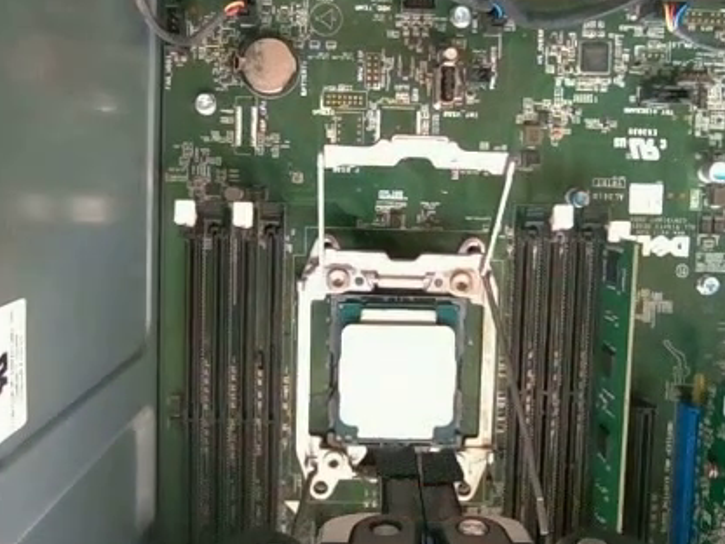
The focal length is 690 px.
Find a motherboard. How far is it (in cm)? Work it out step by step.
Position in the image: (610, 260)
Edge pixels: (540, 540), (563, 31)
Span in the image = √((563 - 540)² + (540 - 31)²) = 510 px
True span ≈ 20.0 cm
Distance = focal length · true span / span in the image = 690 · 20.0 / 510 = 27.1 cm
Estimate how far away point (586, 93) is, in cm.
26.7
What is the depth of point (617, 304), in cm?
24.8
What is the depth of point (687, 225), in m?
0.27
